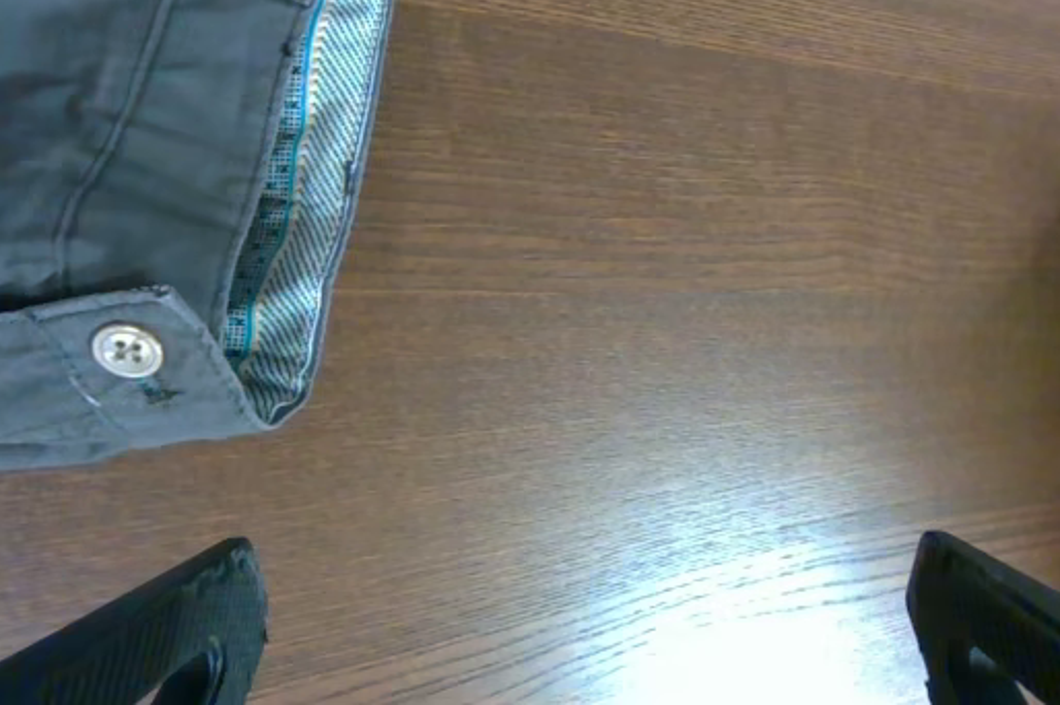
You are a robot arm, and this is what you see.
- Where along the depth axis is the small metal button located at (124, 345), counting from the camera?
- 6.3 in
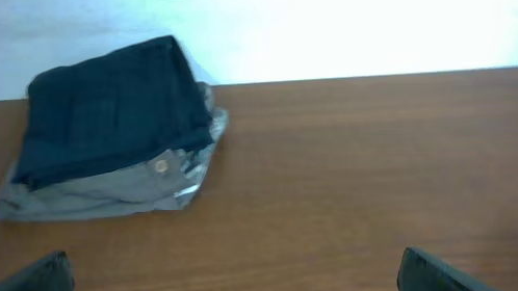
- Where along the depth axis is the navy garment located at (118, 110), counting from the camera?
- 18.7 in
